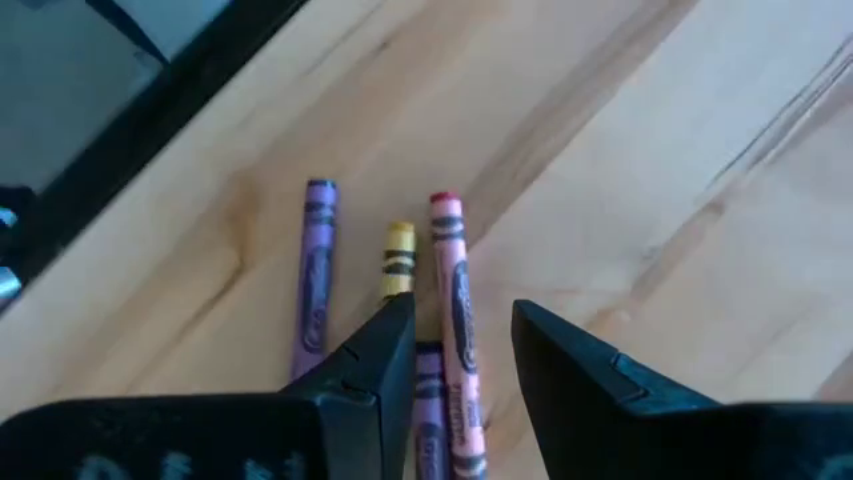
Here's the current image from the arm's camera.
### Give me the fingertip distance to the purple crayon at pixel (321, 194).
5.5 centimetres

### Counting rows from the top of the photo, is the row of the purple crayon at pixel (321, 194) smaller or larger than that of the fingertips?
smaller

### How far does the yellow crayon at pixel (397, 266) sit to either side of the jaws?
left by 2.1 centimetres

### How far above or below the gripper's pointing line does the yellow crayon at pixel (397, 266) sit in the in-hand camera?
up by 0.8 centimetres

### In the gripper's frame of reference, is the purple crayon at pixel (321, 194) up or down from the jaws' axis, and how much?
up by 2.5 centimetres

